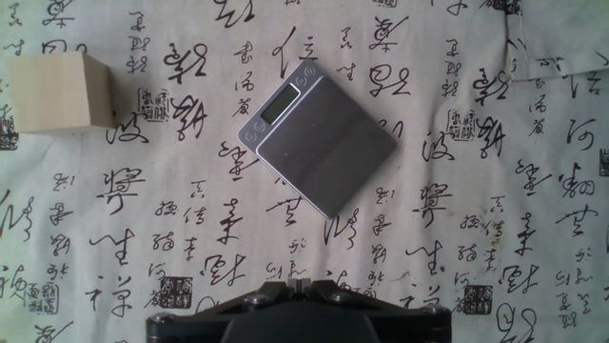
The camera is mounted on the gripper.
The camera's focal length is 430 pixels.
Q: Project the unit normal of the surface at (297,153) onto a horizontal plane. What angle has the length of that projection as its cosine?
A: 88°.
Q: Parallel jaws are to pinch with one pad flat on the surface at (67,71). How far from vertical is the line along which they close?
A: 2°.
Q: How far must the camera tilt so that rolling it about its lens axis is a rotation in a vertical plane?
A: 84°.
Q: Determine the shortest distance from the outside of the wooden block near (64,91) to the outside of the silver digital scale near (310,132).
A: 4 inches.
